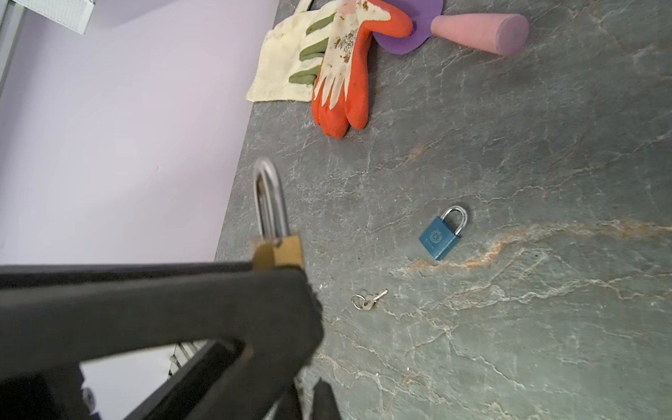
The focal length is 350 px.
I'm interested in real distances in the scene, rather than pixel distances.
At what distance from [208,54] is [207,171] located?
8.36 inches

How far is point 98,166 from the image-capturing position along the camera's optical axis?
1.795 feet

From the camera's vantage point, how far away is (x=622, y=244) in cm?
21.5

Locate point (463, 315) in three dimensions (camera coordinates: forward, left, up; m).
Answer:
(0.272, -0.094, -0.074)

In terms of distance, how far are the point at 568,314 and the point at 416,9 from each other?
0.300 meters

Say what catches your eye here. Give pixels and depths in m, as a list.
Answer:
- padlock [279, 250]: 0.074 m

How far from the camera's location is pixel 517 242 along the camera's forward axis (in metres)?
0.255

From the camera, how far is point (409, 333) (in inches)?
11.84

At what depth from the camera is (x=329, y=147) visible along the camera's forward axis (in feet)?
1.449

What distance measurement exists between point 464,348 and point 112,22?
676 millimetres

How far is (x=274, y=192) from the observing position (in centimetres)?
7.9

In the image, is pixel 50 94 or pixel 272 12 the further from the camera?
pixel 272 12

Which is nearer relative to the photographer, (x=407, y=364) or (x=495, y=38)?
(x=495, y=38)

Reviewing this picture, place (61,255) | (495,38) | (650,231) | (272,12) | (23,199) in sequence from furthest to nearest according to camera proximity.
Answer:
(272,12), (61,255), (23,199), (495,38), (650,231)

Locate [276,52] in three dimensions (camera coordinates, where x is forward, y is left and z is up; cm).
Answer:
(60.4, 10.8, 26.3)

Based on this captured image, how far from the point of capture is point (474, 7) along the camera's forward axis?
12.82 inches

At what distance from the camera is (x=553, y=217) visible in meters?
0.243

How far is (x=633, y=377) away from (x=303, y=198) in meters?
0.345
